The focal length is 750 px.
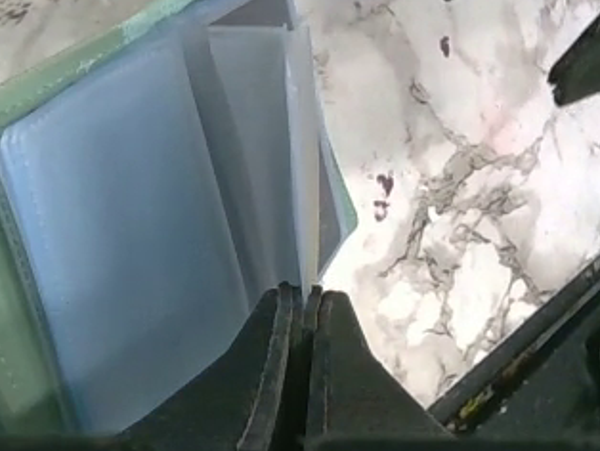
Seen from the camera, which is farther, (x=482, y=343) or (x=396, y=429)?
(x=482, y=343)

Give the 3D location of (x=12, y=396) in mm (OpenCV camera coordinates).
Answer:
(-46, 27, 123)

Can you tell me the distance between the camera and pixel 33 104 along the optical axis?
0.121 metres

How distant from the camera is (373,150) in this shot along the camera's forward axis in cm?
28.7

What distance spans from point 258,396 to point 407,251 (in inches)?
8.45

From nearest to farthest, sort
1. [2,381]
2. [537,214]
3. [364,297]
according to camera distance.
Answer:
[2,381]
[364,297]
[537,214]

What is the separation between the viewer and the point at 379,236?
0.287m

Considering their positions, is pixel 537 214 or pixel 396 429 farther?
pixel 537 214

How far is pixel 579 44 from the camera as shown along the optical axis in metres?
0.156

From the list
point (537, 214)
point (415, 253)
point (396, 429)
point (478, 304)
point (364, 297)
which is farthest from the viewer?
point (537, 214)

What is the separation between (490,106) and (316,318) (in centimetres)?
25.7

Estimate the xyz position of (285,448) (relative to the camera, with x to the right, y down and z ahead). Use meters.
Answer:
(-0.001, 0.024, 0.081)

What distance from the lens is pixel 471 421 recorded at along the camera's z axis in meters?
0.333

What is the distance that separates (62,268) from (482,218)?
0.252m

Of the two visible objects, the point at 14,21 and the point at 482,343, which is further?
the point at 482,343

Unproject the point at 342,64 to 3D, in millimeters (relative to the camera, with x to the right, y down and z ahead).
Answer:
(16, -60, 277)

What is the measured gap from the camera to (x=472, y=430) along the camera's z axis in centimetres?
33.3

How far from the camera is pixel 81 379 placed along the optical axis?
129mm

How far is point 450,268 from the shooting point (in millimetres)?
321

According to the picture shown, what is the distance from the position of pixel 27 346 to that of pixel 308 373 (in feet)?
0.163

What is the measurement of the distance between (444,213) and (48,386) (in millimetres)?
222

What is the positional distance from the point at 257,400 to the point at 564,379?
34.4cm

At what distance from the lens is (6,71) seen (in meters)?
0.184
